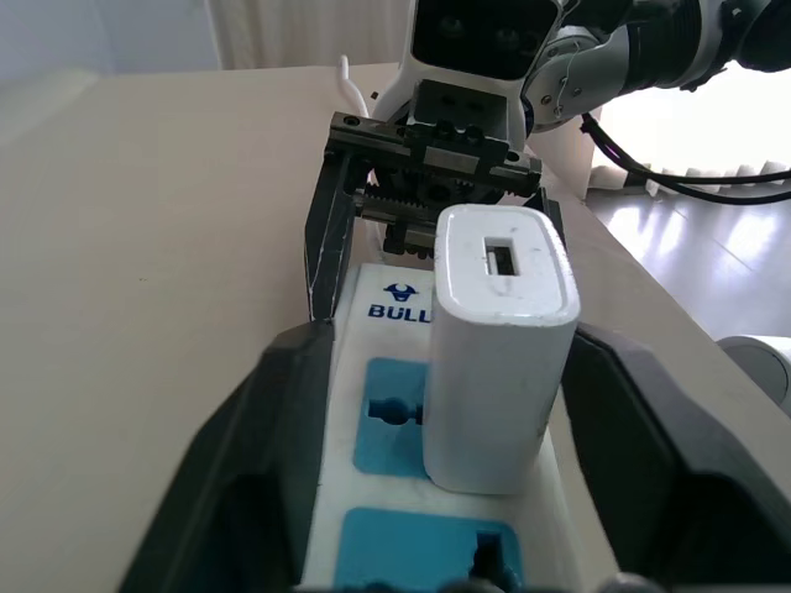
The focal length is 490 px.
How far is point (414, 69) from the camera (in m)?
0.166
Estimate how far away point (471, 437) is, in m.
0.090
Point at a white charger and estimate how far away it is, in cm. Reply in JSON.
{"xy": [501, 360], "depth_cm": 7.9}
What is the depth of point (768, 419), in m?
0.166
